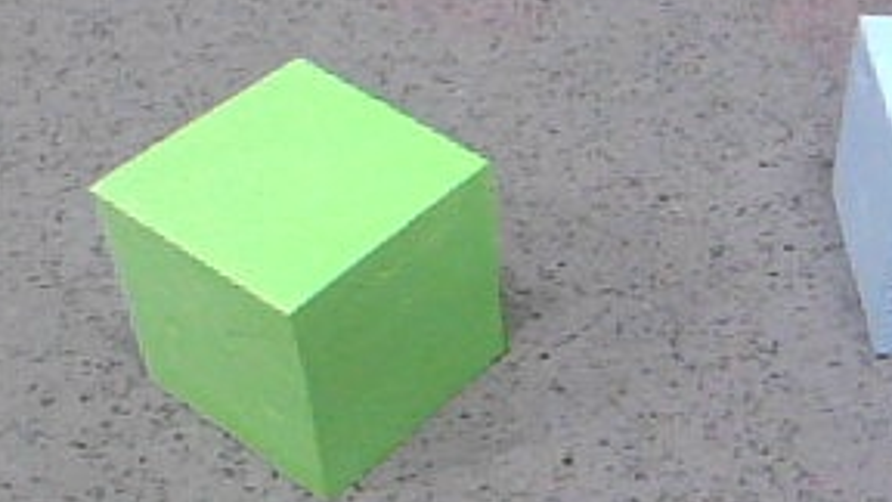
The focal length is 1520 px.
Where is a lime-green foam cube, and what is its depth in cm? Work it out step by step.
Pixel: (305, 243)
Edges: (191, 124), (440, 404)
Size in the image = √((440 − 191)² + (404 − 124)²) = 375 px
Physical size ≈ 8.4 cm
Distance = focal length × physical size ÷ size in the image = 1520 × 8.4 ÷ 375 = 34.0 cm
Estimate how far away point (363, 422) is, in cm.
33.6
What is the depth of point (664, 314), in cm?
38.5
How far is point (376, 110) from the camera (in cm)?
34.1
